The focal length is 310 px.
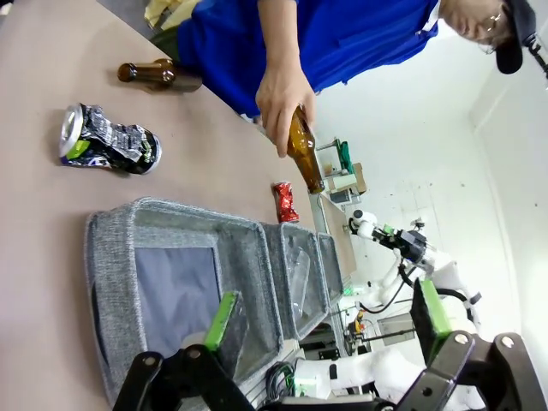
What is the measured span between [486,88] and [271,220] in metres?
3.16

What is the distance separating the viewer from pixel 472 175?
3154 millimetres

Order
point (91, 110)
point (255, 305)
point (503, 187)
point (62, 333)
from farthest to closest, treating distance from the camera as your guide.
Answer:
point (503, 187) → point (255, 305) → point (91, 110) → point (62, 333)

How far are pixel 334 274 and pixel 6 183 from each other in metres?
1.03

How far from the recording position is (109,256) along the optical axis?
24.2cm

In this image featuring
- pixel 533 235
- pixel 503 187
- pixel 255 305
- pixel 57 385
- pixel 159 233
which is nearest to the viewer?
pixel 57 385

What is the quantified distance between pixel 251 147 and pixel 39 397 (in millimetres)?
723

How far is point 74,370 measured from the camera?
0.720 ft

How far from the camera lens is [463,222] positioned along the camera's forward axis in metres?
3.14

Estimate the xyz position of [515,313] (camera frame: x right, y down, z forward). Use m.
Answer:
(2.812, 1.208, 2.690)

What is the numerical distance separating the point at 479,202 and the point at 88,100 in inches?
149.85

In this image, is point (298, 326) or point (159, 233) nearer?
point (159, 233)

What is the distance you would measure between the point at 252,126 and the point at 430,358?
82.1 cm

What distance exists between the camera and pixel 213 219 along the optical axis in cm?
40.7

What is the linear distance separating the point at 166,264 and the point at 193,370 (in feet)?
1.05

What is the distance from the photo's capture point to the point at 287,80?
0.43 m

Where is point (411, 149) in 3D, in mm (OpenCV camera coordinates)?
(1671, -745, 3501)

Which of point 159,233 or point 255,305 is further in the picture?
point 255,305

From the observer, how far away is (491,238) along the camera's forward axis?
9.711 ft

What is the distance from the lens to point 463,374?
0.08 meters

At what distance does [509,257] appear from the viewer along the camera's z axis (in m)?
2.81

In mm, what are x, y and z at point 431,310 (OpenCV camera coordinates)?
(62, 40, 108)

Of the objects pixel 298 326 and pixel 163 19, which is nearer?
pixel 298 326
